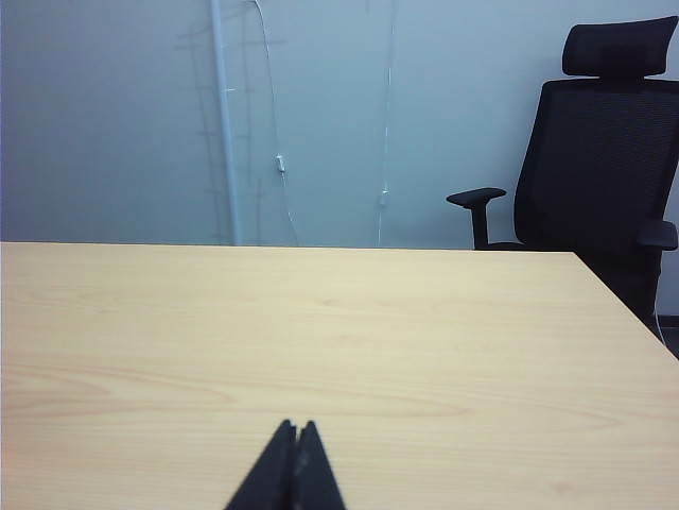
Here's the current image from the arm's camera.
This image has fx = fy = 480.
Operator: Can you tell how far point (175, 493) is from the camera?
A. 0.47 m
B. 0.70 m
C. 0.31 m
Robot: C.
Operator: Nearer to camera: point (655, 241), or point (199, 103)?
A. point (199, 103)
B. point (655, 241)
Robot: B.
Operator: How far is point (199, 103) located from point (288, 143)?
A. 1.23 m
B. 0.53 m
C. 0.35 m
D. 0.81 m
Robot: C.
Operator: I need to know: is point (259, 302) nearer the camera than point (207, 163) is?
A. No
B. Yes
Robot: B.
